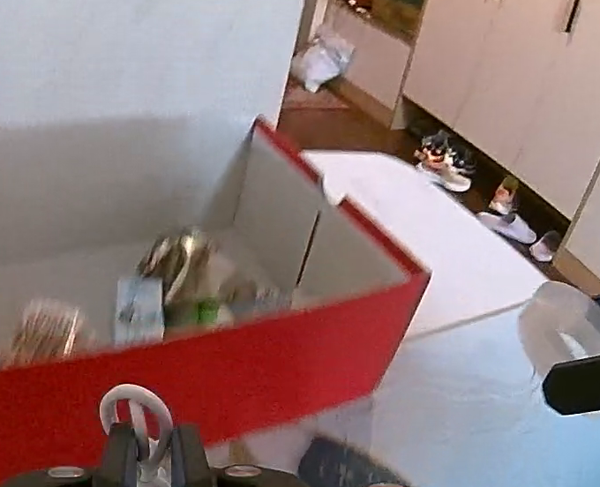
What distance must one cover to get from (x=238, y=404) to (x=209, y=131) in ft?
0.75

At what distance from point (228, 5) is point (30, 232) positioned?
0.98 m

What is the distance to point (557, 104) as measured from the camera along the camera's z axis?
2227 mm

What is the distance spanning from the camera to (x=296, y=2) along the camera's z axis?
1391mm

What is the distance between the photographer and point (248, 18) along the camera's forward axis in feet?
4.43

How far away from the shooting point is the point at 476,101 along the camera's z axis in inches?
99.79

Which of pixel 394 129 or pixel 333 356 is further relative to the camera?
pixel 394 129

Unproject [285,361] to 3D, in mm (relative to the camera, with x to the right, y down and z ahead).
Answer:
(-7, 63, 355)

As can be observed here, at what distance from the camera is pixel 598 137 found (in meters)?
2.10

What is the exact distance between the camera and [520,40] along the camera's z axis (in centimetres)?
230.4

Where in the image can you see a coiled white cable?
(139,408)

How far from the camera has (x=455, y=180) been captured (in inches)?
101.03

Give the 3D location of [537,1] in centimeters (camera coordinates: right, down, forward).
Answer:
(90.5, -87.2, 220.3)

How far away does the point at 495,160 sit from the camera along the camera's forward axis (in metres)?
2.52

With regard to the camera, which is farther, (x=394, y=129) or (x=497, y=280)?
(x=394, y=129)

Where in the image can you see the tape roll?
(554,325)

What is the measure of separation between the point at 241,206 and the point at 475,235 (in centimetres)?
27.5

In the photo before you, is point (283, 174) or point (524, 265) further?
point (524, 265)

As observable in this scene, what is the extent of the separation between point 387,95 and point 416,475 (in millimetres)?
2693
